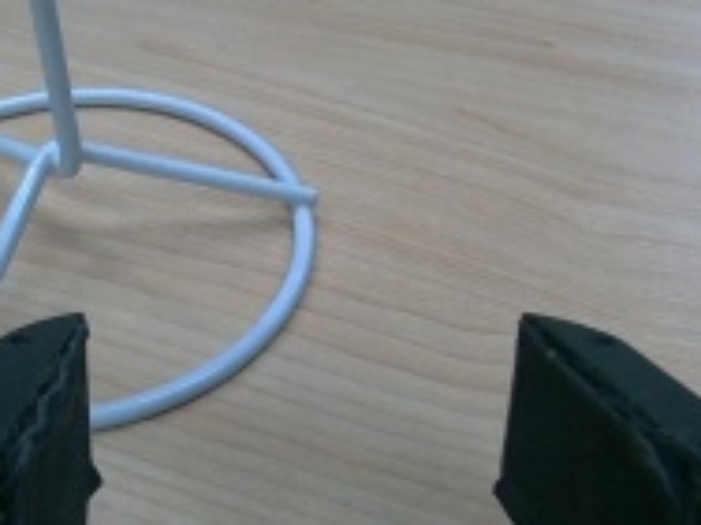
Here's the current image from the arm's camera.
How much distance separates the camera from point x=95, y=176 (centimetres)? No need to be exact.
23 cm.
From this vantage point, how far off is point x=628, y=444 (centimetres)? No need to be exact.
8 cm.
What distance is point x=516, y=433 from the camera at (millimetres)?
108 mm.
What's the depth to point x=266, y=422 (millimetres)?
177 mm.
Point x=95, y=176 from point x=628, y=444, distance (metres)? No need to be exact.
0.19 m.
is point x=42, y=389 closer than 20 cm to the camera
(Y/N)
Y.
